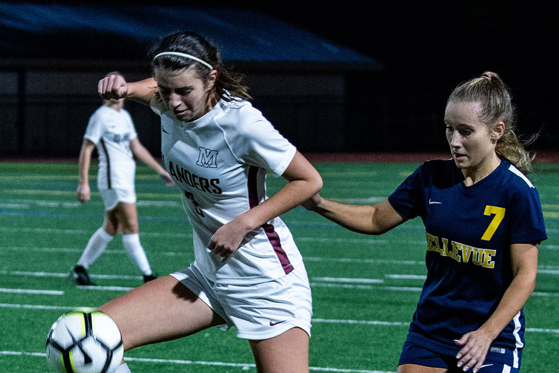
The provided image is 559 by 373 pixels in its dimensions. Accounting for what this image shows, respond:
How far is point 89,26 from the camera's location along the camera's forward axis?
6494 centimetres

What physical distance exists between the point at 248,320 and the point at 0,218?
2023 cm

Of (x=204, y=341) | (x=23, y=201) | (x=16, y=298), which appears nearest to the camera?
(x=204, y=341)

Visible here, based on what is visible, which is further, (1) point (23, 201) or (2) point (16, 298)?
(1) point (23, 201)

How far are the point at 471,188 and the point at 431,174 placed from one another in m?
0.44

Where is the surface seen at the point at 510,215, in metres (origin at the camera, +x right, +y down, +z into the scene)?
(0.91, 0.11, 6.10)

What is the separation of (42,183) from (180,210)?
1115 centimetres

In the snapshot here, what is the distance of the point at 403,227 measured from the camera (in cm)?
2514

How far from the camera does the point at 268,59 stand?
197ft

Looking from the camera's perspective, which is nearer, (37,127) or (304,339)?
(304,339)

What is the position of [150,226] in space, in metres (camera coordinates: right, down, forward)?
(-2.06, 0.64, 24.80)

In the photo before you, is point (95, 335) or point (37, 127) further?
point (37, 127)

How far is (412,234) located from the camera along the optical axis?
23437 millimetres

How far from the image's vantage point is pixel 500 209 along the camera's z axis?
243 inches

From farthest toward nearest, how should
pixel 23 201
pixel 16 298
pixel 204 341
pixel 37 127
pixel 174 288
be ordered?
pixel 37 127
pixel 23 201
pixel 16 298
pixel 204 341
pixel 174 288

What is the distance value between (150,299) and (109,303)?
20cm

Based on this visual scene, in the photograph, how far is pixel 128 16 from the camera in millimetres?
68562

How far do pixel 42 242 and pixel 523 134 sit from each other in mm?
15403

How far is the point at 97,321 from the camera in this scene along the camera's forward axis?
6.74m

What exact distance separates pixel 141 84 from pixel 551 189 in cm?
2879

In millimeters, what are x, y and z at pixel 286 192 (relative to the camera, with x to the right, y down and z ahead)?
(30, 26, 6527)

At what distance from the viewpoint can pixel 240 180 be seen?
22.3 ft

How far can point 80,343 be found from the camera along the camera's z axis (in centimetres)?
657
